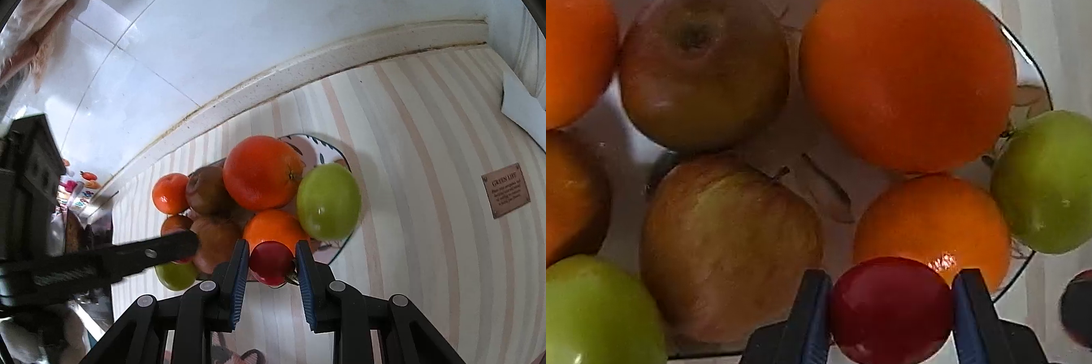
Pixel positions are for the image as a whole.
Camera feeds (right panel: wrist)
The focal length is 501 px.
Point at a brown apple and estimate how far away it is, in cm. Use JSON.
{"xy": [705, 65], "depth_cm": 15.2}
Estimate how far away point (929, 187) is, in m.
0.184
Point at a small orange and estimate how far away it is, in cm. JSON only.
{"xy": [932, 228], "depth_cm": 17.7}
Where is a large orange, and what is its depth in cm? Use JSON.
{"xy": [906, 69], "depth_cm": 16.3}
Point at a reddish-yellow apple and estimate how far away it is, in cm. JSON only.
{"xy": [731, 251], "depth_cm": 14.8}
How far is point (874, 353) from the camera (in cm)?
11.3
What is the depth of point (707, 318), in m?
0.151
